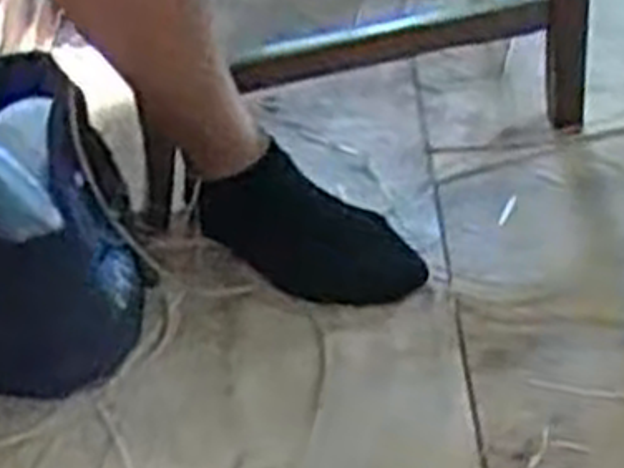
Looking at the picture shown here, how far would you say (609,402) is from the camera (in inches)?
39.73

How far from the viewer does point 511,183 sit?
1.234 meters

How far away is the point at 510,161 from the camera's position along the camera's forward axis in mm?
1252

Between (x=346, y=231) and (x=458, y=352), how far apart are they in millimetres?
174

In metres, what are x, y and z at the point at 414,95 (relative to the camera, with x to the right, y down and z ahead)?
(0.105, -0.142, 1.309)

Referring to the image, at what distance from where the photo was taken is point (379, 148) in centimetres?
127.1

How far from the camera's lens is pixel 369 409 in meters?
1.019

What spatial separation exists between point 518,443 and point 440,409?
0.067 metres

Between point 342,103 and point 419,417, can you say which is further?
point 342,103

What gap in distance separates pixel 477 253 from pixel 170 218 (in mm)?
290

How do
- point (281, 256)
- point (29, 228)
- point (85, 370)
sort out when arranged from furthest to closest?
point (281, 256)
point (85, 370)
point (29, 228)

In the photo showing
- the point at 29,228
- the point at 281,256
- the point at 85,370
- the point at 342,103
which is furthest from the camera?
the point at 342,103

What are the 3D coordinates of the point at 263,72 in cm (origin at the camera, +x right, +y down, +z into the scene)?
(-4.2, -14.3, 114.6)

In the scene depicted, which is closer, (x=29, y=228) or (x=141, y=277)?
(x=29, y=228)

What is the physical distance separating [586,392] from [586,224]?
8.39 inches

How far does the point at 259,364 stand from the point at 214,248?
0.435ft

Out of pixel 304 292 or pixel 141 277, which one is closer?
pixel 141 277

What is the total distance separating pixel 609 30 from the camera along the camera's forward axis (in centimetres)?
142.1

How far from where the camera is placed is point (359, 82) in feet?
4.449

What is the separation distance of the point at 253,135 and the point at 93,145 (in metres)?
0.134

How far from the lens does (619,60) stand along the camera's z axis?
1.379 metres

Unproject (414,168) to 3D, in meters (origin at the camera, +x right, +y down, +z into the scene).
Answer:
(0.099, -0.064, 1.241)

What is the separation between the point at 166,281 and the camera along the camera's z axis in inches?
44.40
